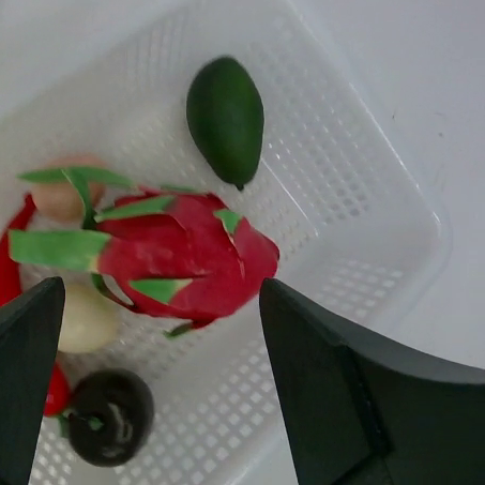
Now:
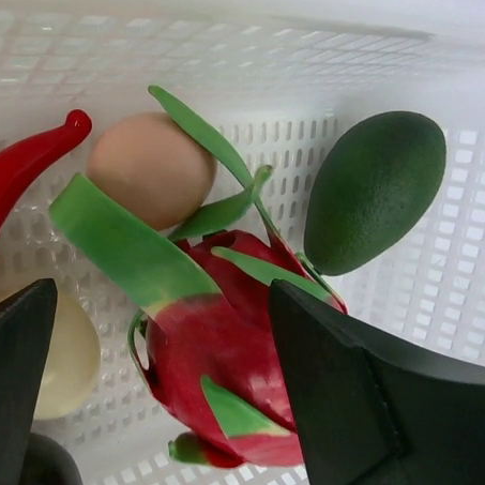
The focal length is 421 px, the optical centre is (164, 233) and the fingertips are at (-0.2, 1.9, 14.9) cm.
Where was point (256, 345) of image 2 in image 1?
[141, 248]
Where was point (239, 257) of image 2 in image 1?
[112, 213]
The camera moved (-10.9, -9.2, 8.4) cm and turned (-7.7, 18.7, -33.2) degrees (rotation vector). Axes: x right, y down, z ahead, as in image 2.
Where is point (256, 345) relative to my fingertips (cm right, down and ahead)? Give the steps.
Match in image 1: (141, 248)
Lens distortion: small
Without the rotation = (141, 248) rotated by (7.7, -18.7, 33.2) degrees = (15, 135)
Shift in x = 15 - 256 = -241 px
Pixels from centre = 15 - 164 = -149 px
Depth = (focal length × move right - pixels from centre × move ahead) / shift = (421 × (-10.9) - (-149) × 8.4) / (-241) = (-4588.9 - (-1251.6)) / (-241) = -3337.3 / (-241) = 13.8 cm
Right of the camera = (x - centre x) × depth / focal length = (256 - 164) × 13.8 / 421 = 3.0 cm
Down from the camera = (y - centre y) × depth / focal length = (345 - 233) × 13.8 / 421 = 3.7 cm
Offset = (right, down, depth) - fingertips = (3.0, 3.7, 13.8) - (-0.2, 1.9, 14.9) = (3.2, 1.8, -1.1) cm
Between the fingers? maybe
